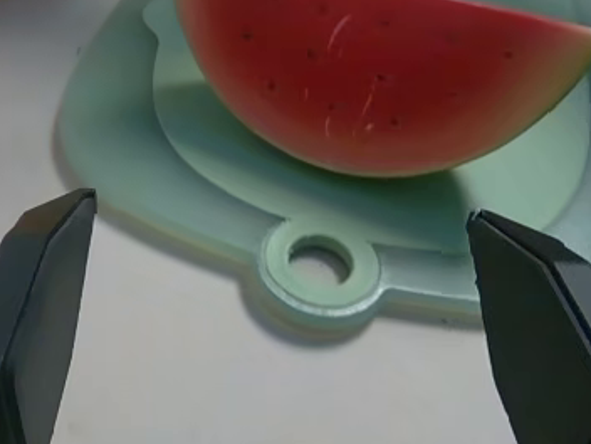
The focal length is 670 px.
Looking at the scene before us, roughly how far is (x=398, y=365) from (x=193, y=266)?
68 millimetres

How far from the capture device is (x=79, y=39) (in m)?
0.276

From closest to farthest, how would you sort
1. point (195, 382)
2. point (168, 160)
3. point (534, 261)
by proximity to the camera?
point (534, 261) → point (195, 382) → point (168, 160)

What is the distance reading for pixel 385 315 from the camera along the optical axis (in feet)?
0.671

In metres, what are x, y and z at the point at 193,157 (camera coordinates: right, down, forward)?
(-0.036, -0.023, 0.231)

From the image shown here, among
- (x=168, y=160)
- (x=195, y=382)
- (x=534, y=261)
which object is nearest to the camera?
(x=534, y=261)

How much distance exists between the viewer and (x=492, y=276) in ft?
0.395

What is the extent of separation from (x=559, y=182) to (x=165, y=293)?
14.4cm

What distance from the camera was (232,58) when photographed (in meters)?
0.217

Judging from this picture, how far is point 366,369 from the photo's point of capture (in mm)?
192

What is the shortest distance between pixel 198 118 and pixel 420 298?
4.06 inches

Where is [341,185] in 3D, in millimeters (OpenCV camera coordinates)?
(15, -12, 229)

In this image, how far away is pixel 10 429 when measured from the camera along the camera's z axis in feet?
0.269

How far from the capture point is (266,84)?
21.7cm

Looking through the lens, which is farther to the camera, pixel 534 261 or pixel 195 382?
pixel 195 382

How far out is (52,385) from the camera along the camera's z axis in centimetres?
9.8

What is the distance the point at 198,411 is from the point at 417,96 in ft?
0.364

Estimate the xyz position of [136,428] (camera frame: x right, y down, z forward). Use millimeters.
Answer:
(-41, 53, 171)

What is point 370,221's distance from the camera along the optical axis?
0.722ft

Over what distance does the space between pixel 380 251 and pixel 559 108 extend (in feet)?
0.369

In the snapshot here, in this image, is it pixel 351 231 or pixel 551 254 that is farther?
pixel 351 231

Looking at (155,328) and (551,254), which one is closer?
(551,254)

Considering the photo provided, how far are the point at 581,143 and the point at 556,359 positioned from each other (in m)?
0.182
